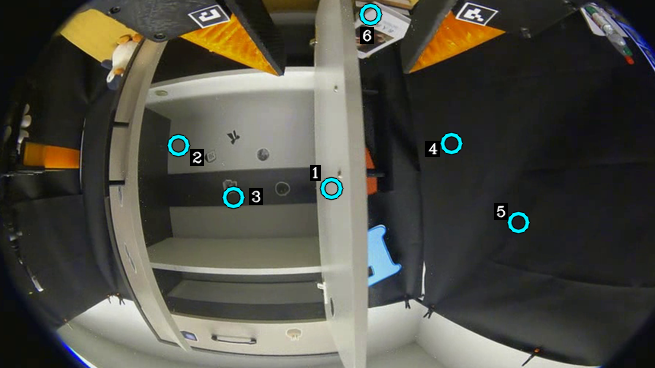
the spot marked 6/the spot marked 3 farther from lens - the spot marked 3
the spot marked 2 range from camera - 63.2 centimetres
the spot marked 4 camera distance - 80.8 centimetres
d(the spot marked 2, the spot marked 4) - 97.5 centimetres
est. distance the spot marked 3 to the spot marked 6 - 71.4 centimetres
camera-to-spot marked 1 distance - 26.5 centimetres
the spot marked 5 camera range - 55.6 centimetres
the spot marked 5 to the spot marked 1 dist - 68.4 centimetres
